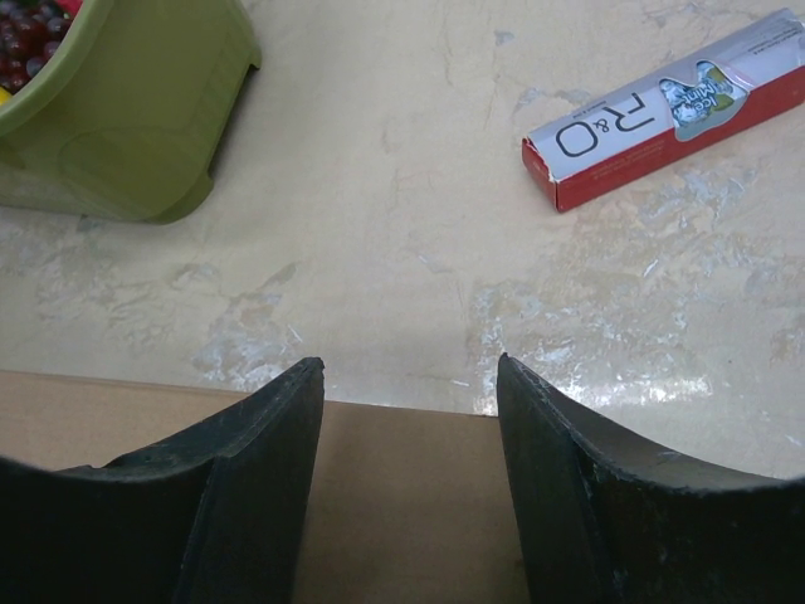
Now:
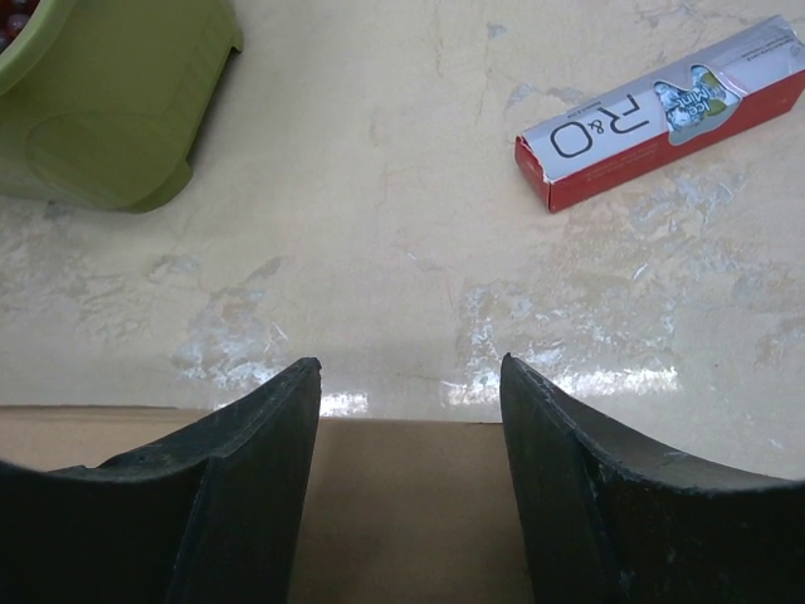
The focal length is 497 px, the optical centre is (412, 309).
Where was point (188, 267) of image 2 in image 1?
[208, 274]
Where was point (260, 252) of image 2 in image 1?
[277, 258]
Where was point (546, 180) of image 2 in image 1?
[552, 180]
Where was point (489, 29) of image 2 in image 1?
[497, 36]
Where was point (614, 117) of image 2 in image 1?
[619, 116]
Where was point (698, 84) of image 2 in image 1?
[704, 80]
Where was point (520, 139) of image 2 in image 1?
[526, 140]
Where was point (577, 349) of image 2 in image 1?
[588, 346]
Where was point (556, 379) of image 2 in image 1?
[564, 377]
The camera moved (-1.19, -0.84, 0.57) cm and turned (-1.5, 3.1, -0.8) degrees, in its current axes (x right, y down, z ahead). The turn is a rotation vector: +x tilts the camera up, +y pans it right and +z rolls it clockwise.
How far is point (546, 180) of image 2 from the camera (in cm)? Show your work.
Match in image 1: (552, 180)
Lens distortion: small
With the camera's turn undone = (552, 180) rotated by (1.5, -3.1, 0.8) degrees = (526, 170)
Disparity in x = 526 - 546 = -20 px
Pixels from centre = 526 - 412 = 114 px
Depth = (focal length * move right - pixels from centre * move ahead) / disparity = (497 * (-1.19) - 114 * 0.57) / (-20) = (-591.43 - 64.98) / (-20) = -656.41 / (-20) = 32.8 cm
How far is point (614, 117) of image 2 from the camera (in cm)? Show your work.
Match in image 1: (619, 116)
Lens distortion: small
With the camera's turn undone = (619, 116) rotated by (1.5, -3.1, 0.8) degrees = (593, 108)
Disparity in x = 593 - 614 = -21 px
Pixels from centre = 593 - 412 = 181 px
Depth = (focal length * move right - pixels from centre * move ahead) / disparity = (497 * (-1.19) - 181 * 0.57) / (-21) = (-591.43 - 103.17) / (-21) = -694.6 / (-21) = 33.1 cm
